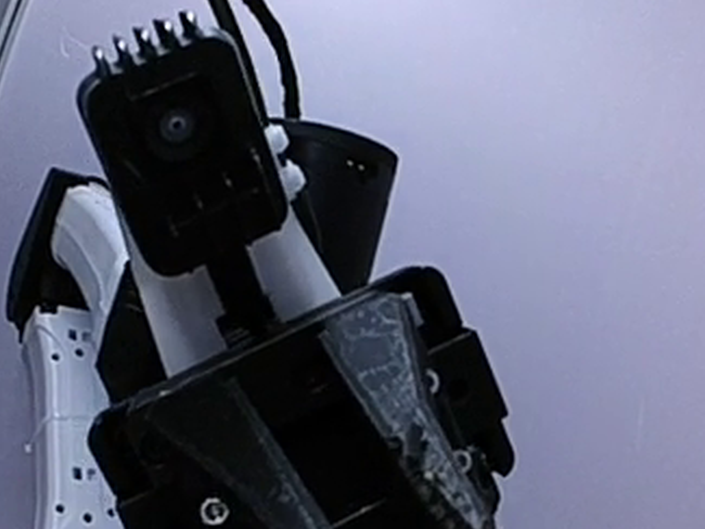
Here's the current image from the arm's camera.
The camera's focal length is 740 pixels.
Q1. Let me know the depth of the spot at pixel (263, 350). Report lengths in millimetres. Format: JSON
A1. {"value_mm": 162}

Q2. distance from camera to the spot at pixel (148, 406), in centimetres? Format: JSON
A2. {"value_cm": 15.7}

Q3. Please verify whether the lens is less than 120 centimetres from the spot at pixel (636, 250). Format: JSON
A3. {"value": true}

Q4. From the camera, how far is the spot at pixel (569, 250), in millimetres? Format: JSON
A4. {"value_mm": 634}

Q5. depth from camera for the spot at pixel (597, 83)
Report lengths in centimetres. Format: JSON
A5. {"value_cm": 62.9}

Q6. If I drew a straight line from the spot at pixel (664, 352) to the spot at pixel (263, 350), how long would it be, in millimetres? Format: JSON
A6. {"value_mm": 577}

